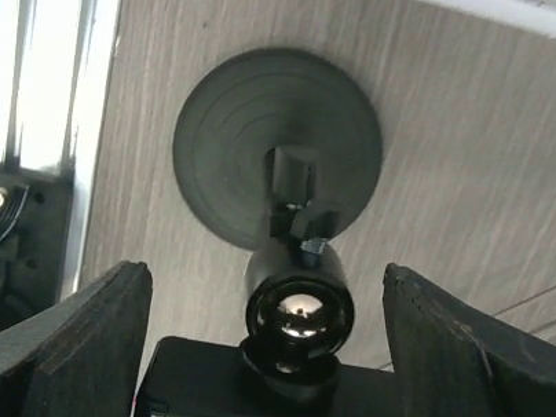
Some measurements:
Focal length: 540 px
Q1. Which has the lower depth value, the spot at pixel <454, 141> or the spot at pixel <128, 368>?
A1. The spot at pixel <128, 368> is the nearer one.

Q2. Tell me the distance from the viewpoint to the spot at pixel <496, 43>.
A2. Roughly 289 millimeters.

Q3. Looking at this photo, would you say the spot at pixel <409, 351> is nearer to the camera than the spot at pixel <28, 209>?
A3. Yes.

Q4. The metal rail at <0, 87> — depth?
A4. Looks like 282 millimeters.

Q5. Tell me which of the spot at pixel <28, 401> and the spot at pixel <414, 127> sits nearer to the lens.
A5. The spot at pixel <28, 401>.

